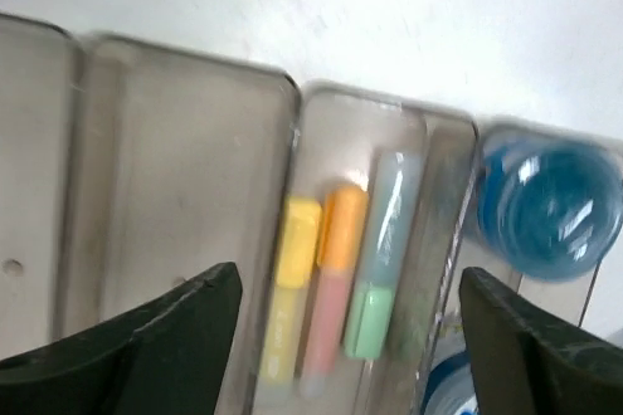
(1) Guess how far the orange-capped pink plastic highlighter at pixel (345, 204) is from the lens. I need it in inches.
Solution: That's 10.1 in.
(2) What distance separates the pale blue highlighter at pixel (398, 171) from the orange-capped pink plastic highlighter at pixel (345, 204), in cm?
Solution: Best guess: 3.9 cm.
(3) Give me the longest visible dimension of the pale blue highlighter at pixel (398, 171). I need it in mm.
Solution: Best guess, 119 mm.
